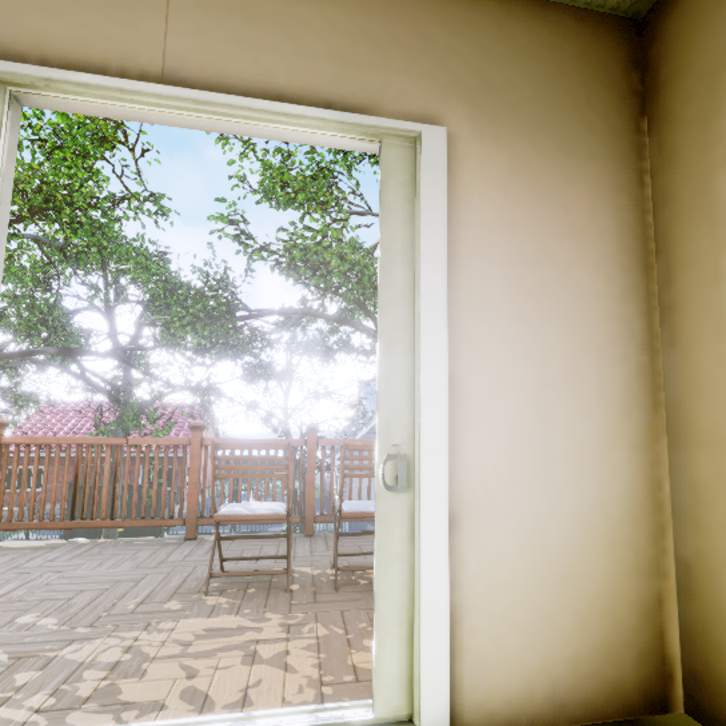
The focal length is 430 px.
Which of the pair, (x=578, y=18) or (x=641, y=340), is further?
(x=578, y=18)

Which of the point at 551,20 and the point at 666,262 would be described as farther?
the point at 551,20

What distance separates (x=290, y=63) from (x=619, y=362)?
1.65 meters

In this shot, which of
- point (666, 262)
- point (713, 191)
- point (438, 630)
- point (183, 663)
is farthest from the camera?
point (183, 663)

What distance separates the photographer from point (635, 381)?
5.28 feet

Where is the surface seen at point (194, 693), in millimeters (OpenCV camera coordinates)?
(-641, 1266, 1592)

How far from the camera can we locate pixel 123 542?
3.91 metres

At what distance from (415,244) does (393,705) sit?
1.54m

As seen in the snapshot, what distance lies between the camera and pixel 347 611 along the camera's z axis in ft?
7.65

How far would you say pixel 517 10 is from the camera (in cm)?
181

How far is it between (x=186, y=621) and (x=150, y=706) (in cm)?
74

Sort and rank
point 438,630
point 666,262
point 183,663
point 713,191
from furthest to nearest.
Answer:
point 183,663 > point 666,262 > point 713,191 > point 438,630

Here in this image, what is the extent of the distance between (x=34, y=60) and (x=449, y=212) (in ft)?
4.74

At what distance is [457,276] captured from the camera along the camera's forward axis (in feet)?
5.17

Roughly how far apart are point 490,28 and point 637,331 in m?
1.35

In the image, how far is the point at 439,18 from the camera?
175 cm

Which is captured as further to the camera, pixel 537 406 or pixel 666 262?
pixel 666 262

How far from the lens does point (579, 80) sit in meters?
1.80

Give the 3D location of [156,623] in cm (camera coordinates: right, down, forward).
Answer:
(-107, 137, 220)

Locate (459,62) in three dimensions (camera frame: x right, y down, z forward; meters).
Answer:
(0.39, -1.17, 1.73)

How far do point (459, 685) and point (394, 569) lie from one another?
0.44 m

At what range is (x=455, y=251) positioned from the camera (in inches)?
62.7

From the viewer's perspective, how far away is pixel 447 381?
4.83ft
